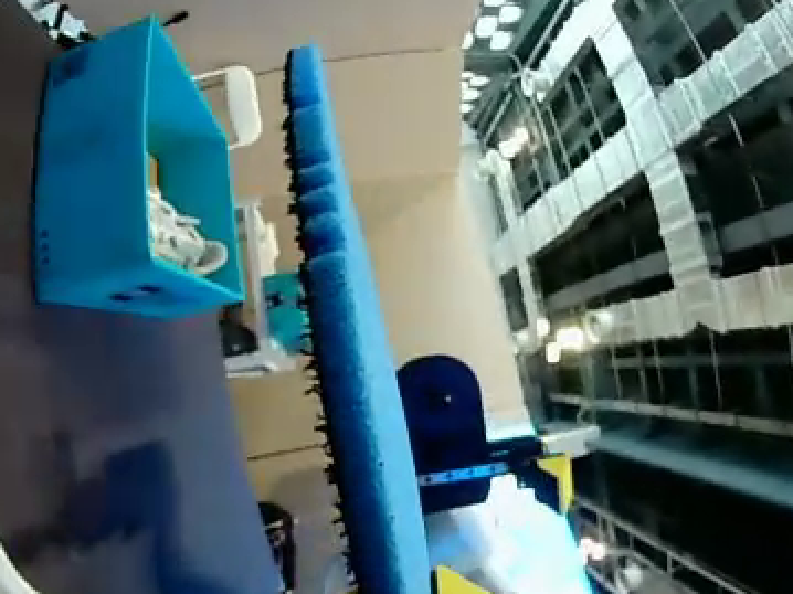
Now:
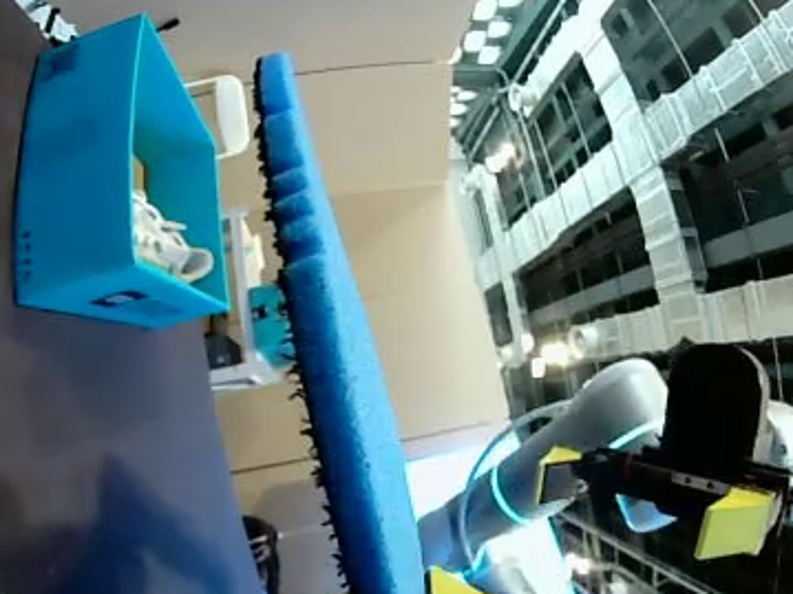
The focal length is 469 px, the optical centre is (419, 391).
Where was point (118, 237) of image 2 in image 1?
[134, 234]
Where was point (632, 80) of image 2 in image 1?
[646, 65]
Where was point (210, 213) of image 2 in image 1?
[224, 205]
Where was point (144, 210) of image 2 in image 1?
[159, 207]
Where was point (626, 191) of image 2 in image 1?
[640, 176]
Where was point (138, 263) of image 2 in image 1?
[154, 260]
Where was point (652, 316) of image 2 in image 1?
[668, 302]
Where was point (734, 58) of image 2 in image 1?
[747, 43]
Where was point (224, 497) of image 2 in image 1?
[240, 484]
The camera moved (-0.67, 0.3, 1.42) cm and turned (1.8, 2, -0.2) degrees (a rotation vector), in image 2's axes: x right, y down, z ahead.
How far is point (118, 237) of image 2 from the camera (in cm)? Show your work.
Same point in image 1: (134, 234)
Lens distortion: too large to triangulate
Depth by eye ≈ 32.1 cm
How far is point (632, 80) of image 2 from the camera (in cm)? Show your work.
Same point in image 1: (646, 65)
Lens distortion: too large to triangulate
Depth by eye ≈ 416.8 cm
